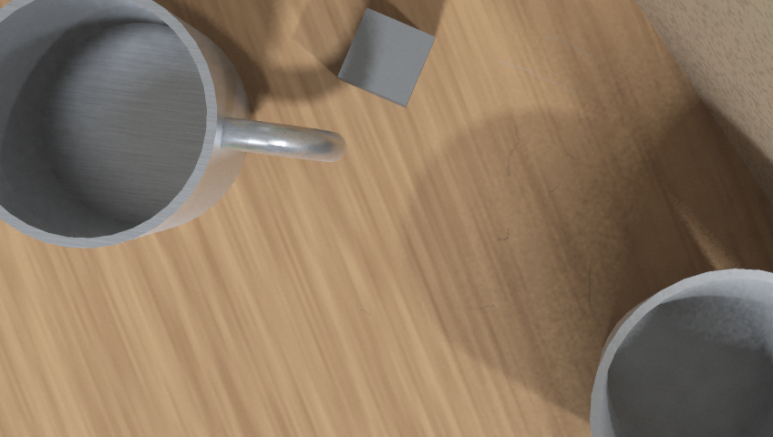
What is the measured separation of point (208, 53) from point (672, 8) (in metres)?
0.155

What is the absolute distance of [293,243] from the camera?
1.921 feet

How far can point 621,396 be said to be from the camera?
58.3 cm

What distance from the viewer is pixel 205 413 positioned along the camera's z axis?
58.8 centimetres

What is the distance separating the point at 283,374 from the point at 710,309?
155 mm

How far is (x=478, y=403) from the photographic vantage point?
58.7 centimetres

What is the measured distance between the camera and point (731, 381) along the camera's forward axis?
582mm

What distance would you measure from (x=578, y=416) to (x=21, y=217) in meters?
0.220

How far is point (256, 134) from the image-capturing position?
1.596 feet

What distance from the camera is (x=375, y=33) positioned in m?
0.557

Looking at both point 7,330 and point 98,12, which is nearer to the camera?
point 98,12

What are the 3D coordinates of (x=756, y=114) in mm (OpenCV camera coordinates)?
(118, -33, 517)

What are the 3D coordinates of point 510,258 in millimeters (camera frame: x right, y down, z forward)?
(45, 14, 585)

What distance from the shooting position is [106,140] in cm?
58.0

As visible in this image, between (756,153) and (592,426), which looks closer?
(592,426)

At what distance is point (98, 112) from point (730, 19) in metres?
0.231

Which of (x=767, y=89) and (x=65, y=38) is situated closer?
(x=767, y=89)
